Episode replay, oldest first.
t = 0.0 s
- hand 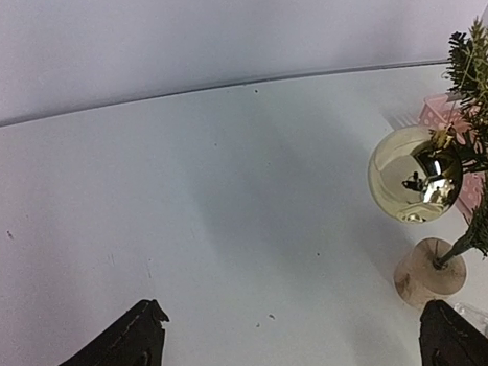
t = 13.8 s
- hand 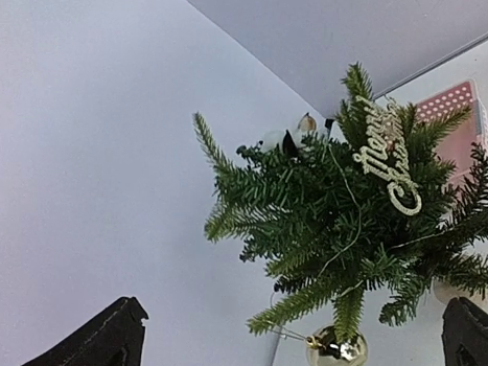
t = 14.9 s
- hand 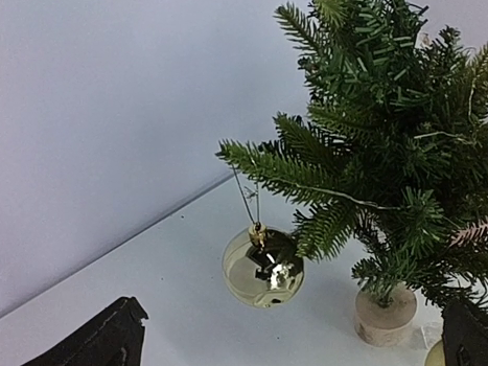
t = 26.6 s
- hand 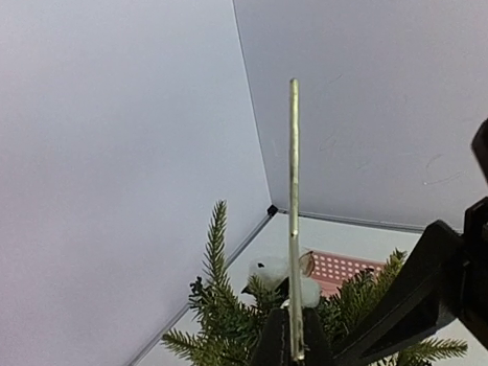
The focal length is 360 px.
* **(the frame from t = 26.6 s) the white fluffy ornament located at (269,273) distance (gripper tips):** 19.1 cm
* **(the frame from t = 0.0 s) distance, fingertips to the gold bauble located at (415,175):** 12.3 cm
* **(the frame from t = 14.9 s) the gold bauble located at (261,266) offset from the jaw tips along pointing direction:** 10.2 cm
